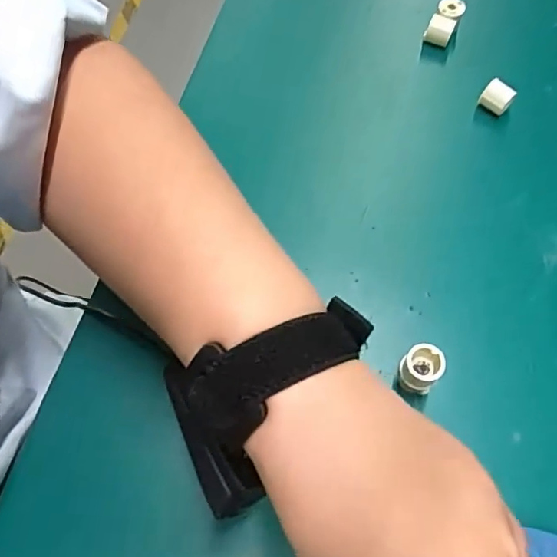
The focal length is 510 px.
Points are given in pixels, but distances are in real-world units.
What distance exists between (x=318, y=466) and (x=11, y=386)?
0.199m

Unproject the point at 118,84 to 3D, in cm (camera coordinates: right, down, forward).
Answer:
(-7.2, -8.8, 22.8)

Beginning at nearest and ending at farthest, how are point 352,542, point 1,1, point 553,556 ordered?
point 352,542
point 1,1
point 553,556

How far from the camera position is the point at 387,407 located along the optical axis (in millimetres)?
192

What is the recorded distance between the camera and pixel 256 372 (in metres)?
0.176

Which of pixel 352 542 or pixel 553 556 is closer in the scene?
pixel 352 542

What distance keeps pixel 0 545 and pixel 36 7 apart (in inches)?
10.33

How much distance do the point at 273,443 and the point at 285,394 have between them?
1.8 cm

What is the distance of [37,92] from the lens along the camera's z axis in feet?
0.632

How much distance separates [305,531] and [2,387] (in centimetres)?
19.2

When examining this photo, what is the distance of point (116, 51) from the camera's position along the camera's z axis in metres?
0.240

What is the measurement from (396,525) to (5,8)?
24.0 centimetres

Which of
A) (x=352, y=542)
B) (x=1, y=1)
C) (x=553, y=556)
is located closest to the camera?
(x=352, y=542)

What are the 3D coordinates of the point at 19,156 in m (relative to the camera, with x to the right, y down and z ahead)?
(-0.102, -0.048, 0.199)

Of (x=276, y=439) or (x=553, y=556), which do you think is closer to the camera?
(x=276, y=439)

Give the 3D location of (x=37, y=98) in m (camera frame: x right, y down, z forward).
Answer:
(-0.092, -0.069, 0.193)

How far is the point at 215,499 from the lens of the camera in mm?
218

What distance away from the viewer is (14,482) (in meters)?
0.278

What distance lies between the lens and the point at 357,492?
17.3 cm

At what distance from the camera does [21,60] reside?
0.190 metres

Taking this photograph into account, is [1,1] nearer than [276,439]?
No

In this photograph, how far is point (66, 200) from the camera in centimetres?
20.7
